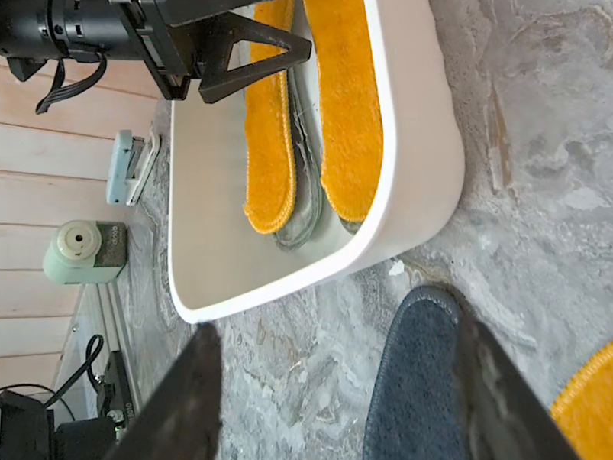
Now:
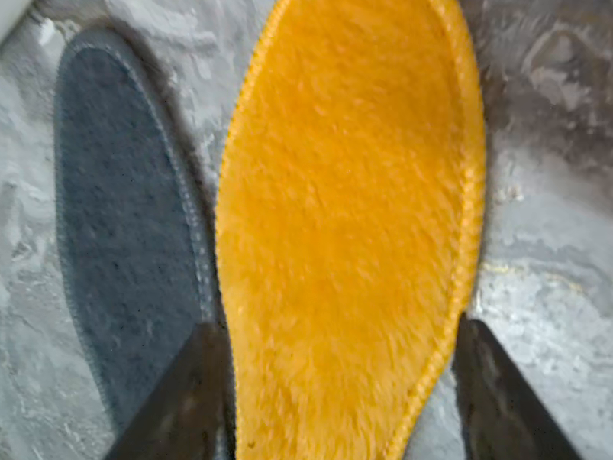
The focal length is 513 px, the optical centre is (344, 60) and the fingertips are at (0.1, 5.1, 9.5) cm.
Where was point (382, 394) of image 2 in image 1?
out of view
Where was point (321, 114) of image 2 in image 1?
out of view
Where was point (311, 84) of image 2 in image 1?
out of view
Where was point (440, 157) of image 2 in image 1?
out of view
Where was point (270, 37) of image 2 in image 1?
[589, 374]
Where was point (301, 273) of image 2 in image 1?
out of view
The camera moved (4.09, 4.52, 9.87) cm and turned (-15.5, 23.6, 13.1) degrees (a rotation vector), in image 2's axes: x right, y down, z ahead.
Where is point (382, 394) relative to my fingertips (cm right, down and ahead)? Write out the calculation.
Same point in image 1: out of view, so can't triangulate
Estimated depth ~ 14.1 cm
Right of the camera ~ 1.1 cm
Down from the camera ~ 8.6 cm
Offset = (right, down, depth) - fingertips = (1.1, 8.6, 14.1) - (0.1, 5.1, 9.5) = (1.0, 3.5, 4.6) cm
Between the fingers? no
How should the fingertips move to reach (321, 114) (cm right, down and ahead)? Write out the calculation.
Same point in image 1: out of view, so can't triangulate
Estimated depth ~ 14.0 cm
Right of the camera = (x - centre x) * depth / focal length = (321 - 344) * 14.0 / 513 = -0.6 cm
Down from the camera = (y - centre y) * depth / focal length = (114 - 60) * 14.0 / 513 = 1.5 cm
Offset = (right, down, depth) - fingertips = (-0.6, 1.5, 14.0) - (0.1, 5.1, 9.5) = (-0.7, -3.6, 4.5) cm
Between the fingers? no
